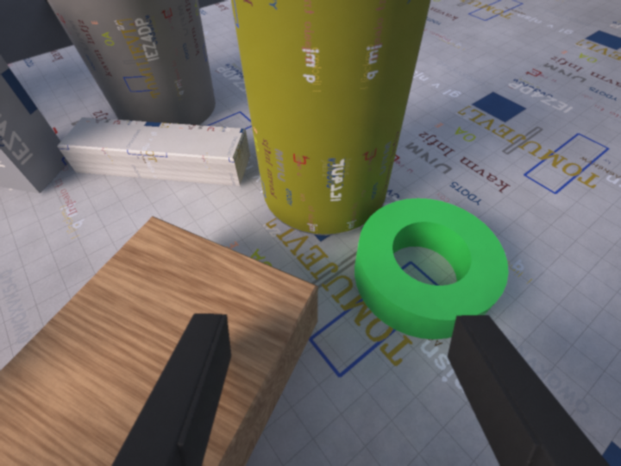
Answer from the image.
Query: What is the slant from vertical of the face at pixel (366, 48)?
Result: 0°.
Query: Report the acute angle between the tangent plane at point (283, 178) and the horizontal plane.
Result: 90°.
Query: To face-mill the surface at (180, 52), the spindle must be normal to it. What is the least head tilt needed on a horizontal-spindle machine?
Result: 4°.
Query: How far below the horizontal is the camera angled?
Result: 53°.
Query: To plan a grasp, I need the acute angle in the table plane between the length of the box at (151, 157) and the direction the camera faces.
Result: 82°.
